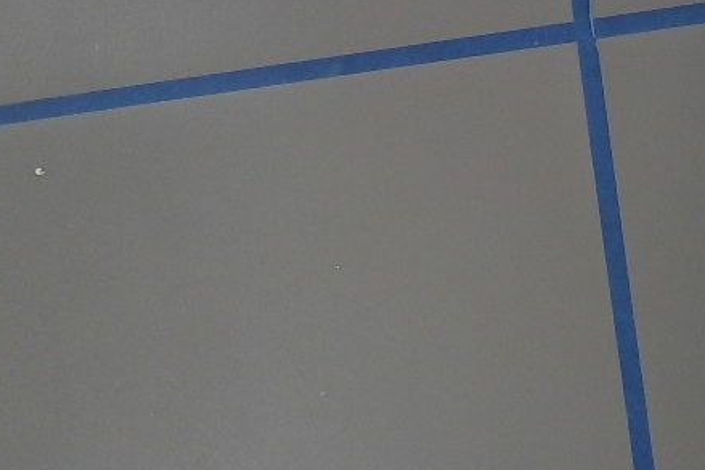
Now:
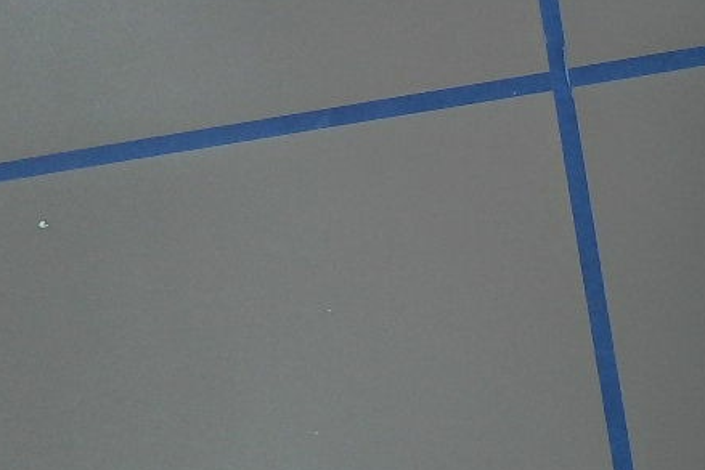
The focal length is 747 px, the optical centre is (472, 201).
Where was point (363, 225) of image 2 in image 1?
[375, 178]
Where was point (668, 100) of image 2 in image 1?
[697, 54]
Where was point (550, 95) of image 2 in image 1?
[573, 46]
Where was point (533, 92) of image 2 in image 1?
[557, 42]
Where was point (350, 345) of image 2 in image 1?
[359, 303]
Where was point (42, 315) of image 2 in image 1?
[38, 265]
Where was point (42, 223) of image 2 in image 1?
[39, 170]
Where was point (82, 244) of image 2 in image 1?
[81, 193]
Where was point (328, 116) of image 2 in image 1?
[340, 64]
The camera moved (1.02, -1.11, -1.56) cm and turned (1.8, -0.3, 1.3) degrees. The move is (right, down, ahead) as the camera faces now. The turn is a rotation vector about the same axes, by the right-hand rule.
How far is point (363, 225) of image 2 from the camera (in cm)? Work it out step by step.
In image 1: (375, 178)
Lens distortion: small
Corrected for the turn = (375, 178) rotated by (-1.8, 0.3, -1.3) degrees = (379, 204)
Parallax in y = 204 - 225 = -21 px
Pixels from centre = 204 - 201 = 3 px
Depth = (focal length * move down - pixels from centre * move ahead) / parallax = (747 * (-1.11) - 3 * (-1.56)) / (-21) = (-829.17 - (-4.68)) / (-21) = -824.49 / (-21) = 39.3 cm
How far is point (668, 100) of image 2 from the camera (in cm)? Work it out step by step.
In image 1: (697, 54)
Lens distortion: small
Corrected for the turn = (697, 54) rotated by (-1.8, 0.3, -1.3) degrees = (697, 73)
Parallax in x = 697 - 668 = 29 px
Pixels from centre = 697 - 472 = 225 px
Depth = (focal length * move right - pixels from centre * move ahead) / parallax = (747 * 1.02 - 225 * (-1.56)) / 29 = (761.94 - (-351)) / 29 = 1112.94 / 29 = 38.4 cm
